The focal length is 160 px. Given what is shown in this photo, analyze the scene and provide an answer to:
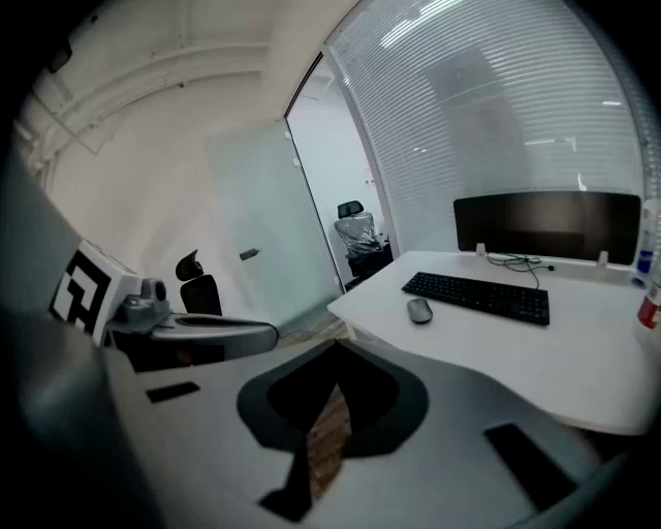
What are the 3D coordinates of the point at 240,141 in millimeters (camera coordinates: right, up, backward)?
(-963, 1263, -1217)

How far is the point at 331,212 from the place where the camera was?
2007mm

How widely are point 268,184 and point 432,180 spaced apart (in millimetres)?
1450

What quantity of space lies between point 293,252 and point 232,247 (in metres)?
0.624

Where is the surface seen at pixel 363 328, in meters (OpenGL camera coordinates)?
(0.085, -0.187, -0.430)

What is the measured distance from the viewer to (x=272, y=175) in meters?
1.421

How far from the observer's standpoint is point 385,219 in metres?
0.932

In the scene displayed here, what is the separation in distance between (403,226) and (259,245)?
1.311m

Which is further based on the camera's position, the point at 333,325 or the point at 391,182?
the point at 333,325

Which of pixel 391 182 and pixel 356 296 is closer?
pixel 356 296

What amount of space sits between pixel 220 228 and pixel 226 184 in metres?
0.443

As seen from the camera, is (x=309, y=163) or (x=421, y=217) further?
(x=309, y=163)

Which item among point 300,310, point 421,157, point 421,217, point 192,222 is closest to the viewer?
point 421,157

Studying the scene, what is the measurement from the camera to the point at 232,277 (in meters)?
1.417

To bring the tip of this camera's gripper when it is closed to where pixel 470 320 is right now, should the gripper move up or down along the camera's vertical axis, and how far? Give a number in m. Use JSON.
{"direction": "down", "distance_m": 0.088}

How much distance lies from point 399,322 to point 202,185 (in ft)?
6.179

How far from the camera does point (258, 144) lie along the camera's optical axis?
4.271 ft

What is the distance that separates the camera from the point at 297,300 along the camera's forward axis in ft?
5.644

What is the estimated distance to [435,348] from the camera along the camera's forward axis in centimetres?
28.0

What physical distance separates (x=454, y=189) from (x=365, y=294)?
617 millimetres

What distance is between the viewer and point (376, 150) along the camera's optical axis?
788 mm

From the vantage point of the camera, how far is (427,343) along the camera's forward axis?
301mm

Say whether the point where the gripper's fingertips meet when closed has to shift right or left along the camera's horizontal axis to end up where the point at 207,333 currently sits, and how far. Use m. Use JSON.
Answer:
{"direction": "left", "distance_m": 0.088}

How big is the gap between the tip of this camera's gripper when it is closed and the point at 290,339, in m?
1.832

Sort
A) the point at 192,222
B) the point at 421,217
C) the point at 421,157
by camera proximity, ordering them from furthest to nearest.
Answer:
the point at 192,222, the point at 421,217, the point at 421,157

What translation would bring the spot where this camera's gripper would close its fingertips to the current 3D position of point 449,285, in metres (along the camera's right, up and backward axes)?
(0.373, -0.017, -0.318)

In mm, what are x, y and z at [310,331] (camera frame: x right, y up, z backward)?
(-271, -783, -1715)
